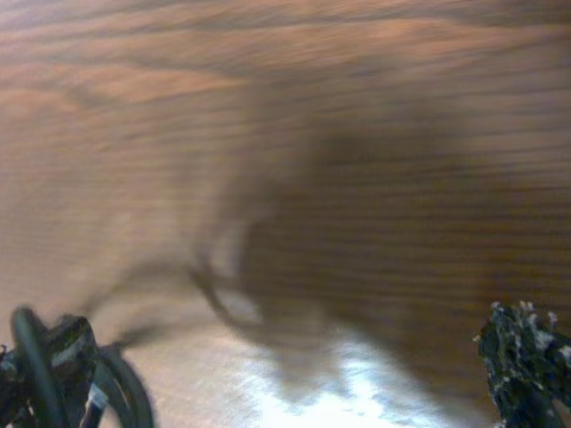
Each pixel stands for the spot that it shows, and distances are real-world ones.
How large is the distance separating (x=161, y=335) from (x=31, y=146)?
0.417 feet

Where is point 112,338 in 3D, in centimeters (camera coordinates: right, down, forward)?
(-7.2, 5.2, 15.9)

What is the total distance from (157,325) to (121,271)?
0.029m

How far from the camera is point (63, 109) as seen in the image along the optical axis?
0.189m

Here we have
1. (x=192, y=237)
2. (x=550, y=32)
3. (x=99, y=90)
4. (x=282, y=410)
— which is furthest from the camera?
(x=99, y=90)

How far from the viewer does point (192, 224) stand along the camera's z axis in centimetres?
14.8

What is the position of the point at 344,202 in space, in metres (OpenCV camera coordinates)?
(0.019, -0.004, 0.123)

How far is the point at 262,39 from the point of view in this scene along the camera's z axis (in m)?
0.143

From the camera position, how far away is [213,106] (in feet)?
0.490

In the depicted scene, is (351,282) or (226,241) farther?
(226,241)

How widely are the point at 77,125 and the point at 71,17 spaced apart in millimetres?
60

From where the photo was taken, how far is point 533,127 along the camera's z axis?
4.08 inches

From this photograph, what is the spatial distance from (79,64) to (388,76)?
0.153 meters

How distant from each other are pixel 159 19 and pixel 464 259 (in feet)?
0.510

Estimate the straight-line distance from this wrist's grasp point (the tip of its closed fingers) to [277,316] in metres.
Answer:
0.034

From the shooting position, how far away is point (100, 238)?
168mm

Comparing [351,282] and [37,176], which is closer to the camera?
[351,282]

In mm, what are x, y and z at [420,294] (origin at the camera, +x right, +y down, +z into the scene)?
(39, 23, 111)

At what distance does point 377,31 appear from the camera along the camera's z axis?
0.125 metres

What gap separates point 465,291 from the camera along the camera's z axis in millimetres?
106

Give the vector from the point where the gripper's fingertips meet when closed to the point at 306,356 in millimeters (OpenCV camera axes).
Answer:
(9, 11, 28)

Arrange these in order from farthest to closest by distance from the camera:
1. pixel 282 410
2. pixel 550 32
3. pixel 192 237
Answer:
pixel 192 237, pixel 282 410, pixel 550 32

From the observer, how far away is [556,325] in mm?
97

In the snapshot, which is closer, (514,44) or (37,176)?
(514,44)

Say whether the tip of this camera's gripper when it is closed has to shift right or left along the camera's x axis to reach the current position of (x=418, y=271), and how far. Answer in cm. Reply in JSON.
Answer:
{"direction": "right", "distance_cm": 4.0}

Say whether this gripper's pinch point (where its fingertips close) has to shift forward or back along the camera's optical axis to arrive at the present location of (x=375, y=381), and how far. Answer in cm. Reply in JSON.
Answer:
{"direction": "forward", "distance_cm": 1.9}

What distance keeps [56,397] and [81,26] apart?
7.14 inches
